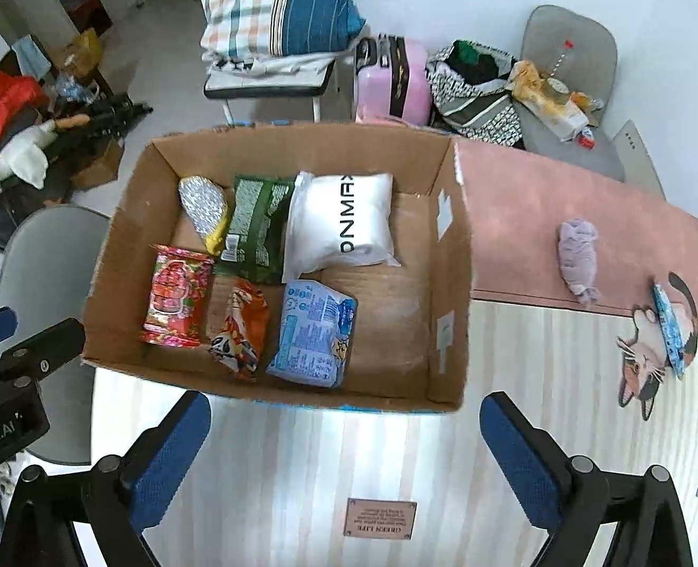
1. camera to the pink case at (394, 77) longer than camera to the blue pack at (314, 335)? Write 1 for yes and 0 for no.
1
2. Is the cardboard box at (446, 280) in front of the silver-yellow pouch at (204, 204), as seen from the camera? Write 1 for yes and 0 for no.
1
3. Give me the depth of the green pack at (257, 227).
33.0 cm
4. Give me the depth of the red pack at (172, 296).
30.8 cm
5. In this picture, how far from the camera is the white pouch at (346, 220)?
30.6 cm
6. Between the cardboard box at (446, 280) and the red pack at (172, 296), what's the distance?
27.9 cm
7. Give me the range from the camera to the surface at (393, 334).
33.3 cm
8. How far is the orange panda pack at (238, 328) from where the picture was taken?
28.3 cm
